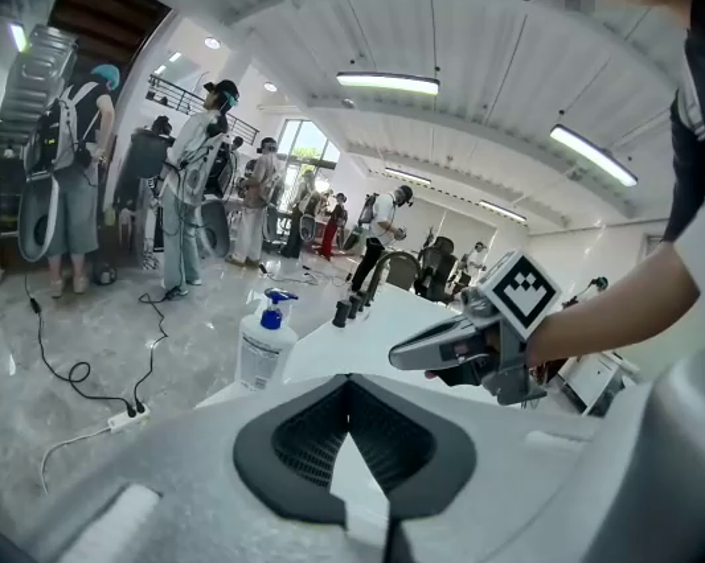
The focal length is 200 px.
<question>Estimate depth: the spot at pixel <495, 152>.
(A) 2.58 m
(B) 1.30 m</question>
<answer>(A)</answer>
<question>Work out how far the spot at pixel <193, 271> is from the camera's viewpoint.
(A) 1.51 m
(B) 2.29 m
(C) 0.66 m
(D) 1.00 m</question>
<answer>(A)</answer>
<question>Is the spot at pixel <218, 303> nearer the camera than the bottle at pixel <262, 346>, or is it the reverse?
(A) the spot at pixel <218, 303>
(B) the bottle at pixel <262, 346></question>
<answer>(B)</answer>
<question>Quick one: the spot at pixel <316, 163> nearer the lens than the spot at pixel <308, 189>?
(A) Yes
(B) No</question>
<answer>(B)</answer>
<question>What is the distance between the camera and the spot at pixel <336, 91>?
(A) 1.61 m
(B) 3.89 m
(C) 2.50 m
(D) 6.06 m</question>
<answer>(C)</answer>
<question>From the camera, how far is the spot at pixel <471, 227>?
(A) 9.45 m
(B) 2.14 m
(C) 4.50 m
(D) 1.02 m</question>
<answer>(C)</answer>
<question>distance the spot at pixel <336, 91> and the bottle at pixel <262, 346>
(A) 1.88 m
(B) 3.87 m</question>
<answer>(B)</answer>
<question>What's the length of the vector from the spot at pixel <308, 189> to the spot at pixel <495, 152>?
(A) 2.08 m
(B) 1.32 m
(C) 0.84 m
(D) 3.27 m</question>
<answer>(D)</answer>
